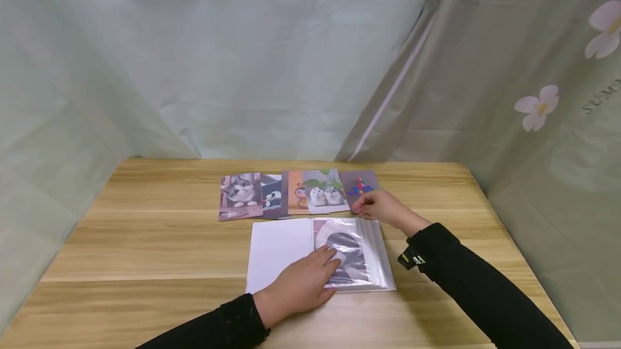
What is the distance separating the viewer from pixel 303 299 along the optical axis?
1.256 ft

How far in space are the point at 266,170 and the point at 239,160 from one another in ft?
0.30

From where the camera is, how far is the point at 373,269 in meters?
0.49

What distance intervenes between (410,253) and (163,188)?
0.60 meters

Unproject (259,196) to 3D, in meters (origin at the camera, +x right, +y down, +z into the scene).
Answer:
(-0.130, 0.063, 0.631)

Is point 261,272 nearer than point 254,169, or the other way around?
point 261,272

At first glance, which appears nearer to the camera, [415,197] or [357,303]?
[357,303]

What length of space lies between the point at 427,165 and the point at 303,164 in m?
0.37

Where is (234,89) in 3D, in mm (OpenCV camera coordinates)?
(-164, -202, 545)

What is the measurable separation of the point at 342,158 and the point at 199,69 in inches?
16.82

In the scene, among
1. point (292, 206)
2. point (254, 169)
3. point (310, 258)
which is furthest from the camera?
point (254, 169)

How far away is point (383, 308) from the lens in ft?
1.52

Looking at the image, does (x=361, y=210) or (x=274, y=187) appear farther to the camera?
(x=274, y=187)

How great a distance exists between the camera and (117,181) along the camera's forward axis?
66.0 cm

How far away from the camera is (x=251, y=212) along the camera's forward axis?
0.59 metres

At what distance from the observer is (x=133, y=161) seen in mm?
703

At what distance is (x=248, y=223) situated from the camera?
574mm

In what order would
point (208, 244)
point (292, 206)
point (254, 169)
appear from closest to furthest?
point (208, 244) < point (292, 206) < point (254, 169)

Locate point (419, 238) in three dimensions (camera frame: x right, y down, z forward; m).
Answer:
(0.190, 0.124, 0.425)

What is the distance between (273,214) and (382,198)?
26.0 centimetres

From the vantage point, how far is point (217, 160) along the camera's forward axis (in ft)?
2.35

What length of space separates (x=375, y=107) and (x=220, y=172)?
439 mm

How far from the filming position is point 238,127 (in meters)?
0.64
